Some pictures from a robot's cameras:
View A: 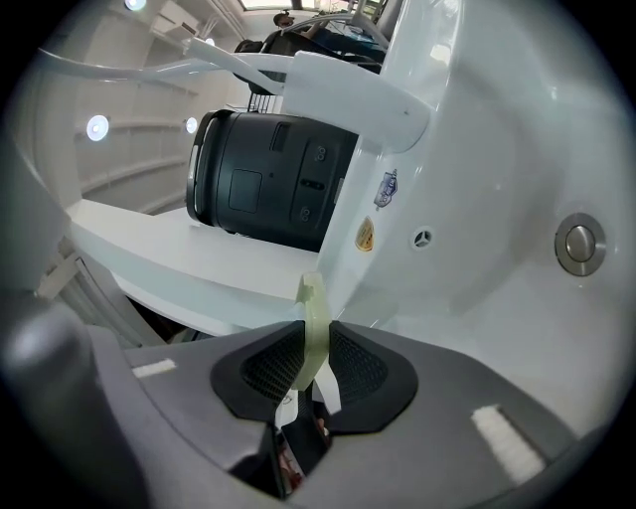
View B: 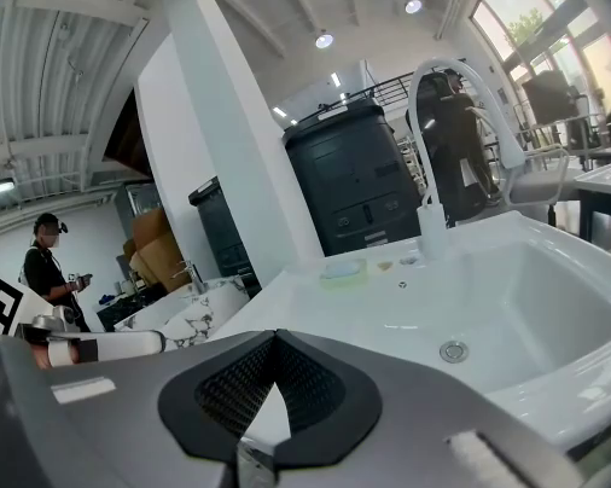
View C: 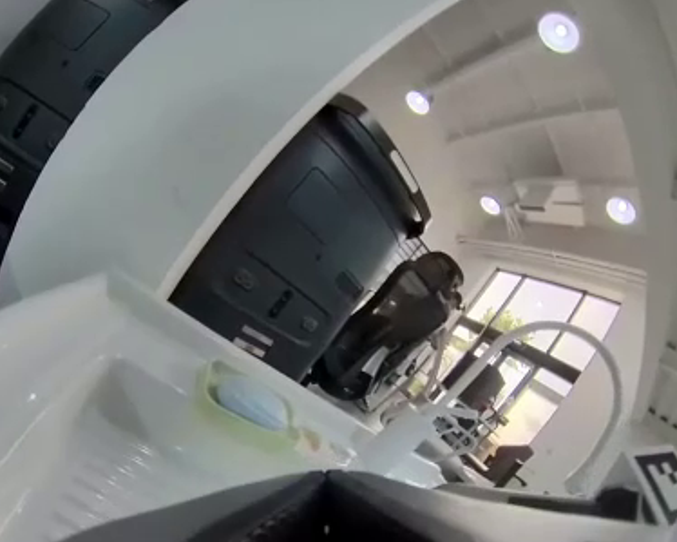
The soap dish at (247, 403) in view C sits 23 centimeters from the camera.
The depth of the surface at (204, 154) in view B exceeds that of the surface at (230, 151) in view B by 84 centimeters.
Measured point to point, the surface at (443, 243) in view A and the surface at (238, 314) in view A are 51 centimeters apart.
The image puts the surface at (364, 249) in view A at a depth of 16 centimeters.
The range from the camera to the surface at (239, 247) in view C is 60 centimeters.
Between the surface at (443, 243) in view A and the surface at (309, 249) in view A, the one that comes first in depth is the surface at (443, 243) in view A.
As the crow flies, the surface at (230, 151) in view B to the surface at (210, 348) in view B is 65 centimeters.
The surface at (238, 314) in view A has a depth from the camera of 41 centimeters.
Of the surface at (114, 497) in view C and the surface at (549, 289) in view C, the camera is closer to the surface at (114, 497) in view C.
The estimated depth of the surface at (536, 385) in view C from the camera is 474 centimeters.
